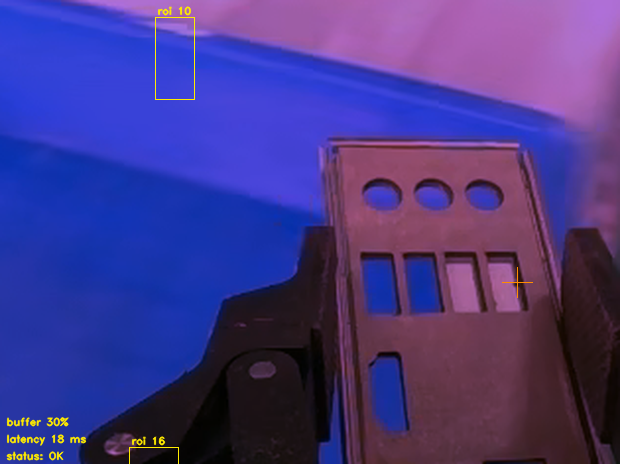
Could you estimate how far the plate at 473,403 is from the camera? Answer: 14.7 cm
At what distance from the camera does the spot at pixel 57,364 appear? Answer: 33.5 cm
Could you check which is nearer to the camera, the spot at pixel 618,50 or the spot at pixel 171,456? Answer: the spot at pixel 171,456
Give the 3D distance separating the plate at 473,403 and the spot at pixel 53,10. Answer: 27.4 cm
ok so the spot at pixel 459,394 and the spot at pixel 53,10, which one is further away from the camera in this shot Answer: the spot at pixel 53,10
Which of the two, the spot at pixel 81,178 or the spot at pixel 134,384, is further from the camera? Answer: the spot at pixel 81,178
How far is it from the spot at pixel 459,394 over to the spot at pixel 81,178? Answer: 28.3 cm
